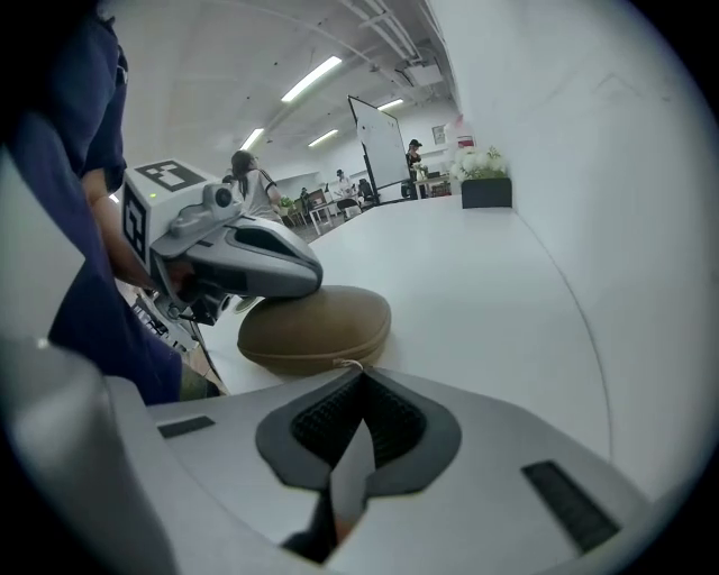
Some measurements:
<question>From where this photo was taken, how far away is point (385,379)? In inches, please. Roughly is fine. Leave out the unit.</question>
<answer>4</answer>
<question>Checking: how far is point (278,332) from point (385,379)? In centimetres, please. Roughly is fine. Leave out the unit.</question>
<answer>8</answer>
